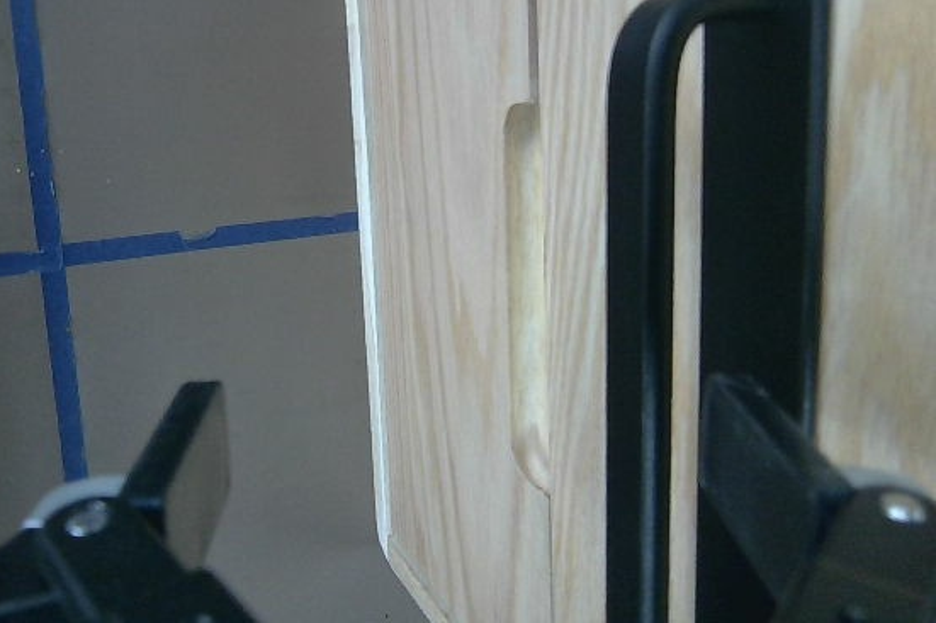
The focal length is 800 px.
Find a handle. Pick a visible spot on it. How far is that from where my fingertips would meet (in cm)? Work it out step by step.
Where the fingertips would meet: at (463, 405), depth ~ 15.9 cm
Handle: at (760, 2), depth ~ 14.5 cm
Ahead = object depth - fingertip depth = 14.5 - 15.9 = -1.4 cm
Right of the fingertips ~ 5.3 cm
Down from the fingertips ~ -7.7 cm
Distance = sqrt(ahead**2 + right**2 + down**2) = sqrt((-1.4)**2 + 5.3**2 + (-7.7)**2) = 9.5 cm
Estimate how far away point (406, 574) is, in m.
0.374
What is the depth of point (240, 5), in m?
0.351
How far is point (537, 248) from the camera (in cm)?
24.8
